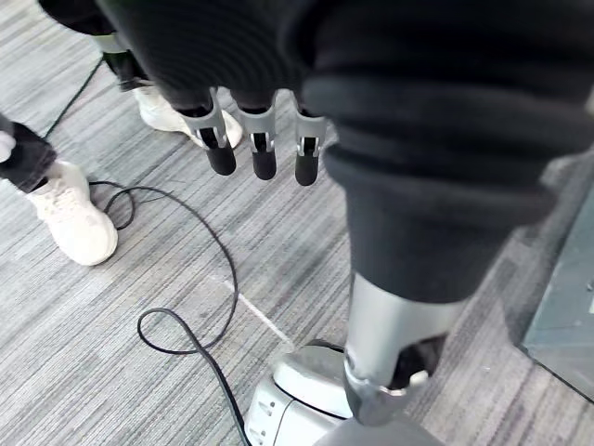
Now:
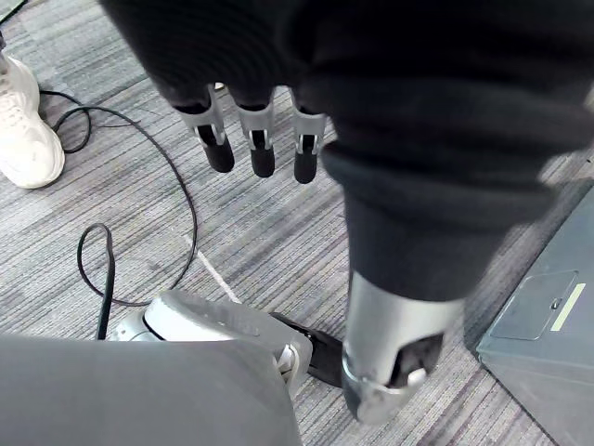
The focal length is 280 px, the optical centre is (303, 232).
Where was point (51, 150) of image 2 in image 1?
[106, 230]
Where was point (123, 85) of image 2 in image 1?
[154, 164]
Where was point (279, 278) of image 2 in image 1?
[315, 306]
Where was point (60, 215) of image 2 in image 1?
[120, 283]
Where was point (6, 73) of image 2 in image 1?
[61, 177]
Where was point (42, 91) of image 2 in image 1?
[90, 183]
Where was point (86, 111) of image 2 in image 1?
[128, 191]
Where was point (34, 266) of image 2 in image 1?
[105, 331]
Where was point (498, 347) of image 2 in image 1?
[545, 339]
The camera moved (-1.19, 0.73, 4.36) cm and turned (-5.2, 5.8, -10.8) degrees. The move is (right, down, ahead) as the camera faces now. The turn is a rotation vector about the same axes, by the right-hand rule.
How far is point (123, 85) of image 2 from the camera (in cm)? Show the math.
In image 1: (154, 164)
Lens distortion: small
Corrected for the turn = (154, 164) rotated by (5.2, -5.8, 10.8) degrees = (130, 99)
Parallax in y = 99 - 85 = 14 px
Pixels from centre = 99 - 232 = -133 px
Depth = (focal length * move down - pixels from centre * move ahead) / parallax = (280 * 0.73 - (-133) * 4.36) / 14 = (204.4 - (-579.88)) / 14 = 784.28 / 14 = 56.0 cm
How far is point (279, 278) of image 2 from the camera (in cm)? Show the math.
In image 1: (315, 306)
Lens distortion: small
Corrected for the turn = (315, 306) rotated by (5.2, -5.8, 10.8) degrees = (275, 278)
Parallax in x = 275 - 279 = -4 px, too small to triangulate
Estimated depth ~ 49.3 cm
